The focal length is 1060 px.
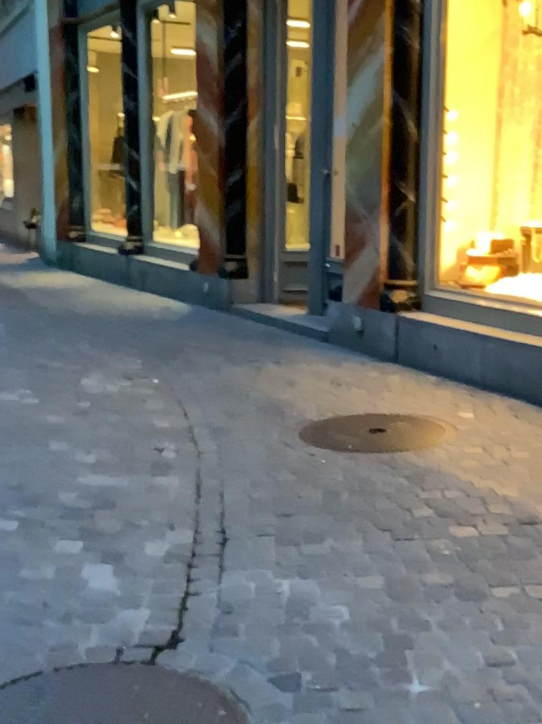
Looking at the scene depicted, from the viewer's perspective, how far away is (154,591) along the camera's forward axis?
330cm

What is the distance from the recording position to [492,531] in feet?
12.2

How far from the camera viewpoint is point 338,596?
324 cm

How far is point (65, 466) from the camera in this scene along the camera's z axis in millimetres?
4463

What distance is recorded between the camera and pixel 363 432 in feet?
16.1

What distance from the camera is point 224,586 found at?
3.33 metres

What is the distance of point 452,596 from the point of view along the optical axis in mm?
3208
